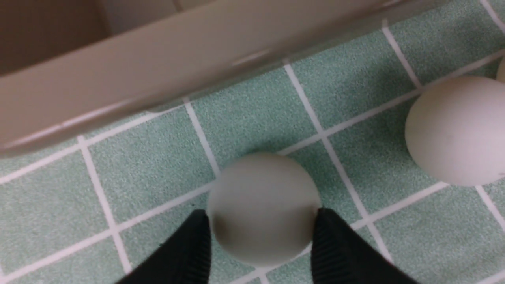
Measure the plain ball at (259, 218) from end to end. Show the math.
Real size ≈ 3.7 cm
Endpoints: (247, 264), (277, 155)
Size in pixels = √((277 − 247)² + (264 − 155)²) = 113 px
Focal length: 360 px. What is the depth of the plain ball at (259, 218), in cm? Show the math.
Depth = focal length × real size / size in pixels = 360 × 3.7 / 113 = 11.8 cm
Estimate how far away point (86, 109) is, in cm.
6.5
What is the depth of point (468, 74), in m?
0.157
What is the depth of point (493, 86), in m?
0.120
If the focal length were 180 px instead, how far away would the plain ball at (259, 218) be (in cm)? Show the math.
Depth = focal length × real size / size in pixels = 180 × 3.7 / 113 = 5.9 cm
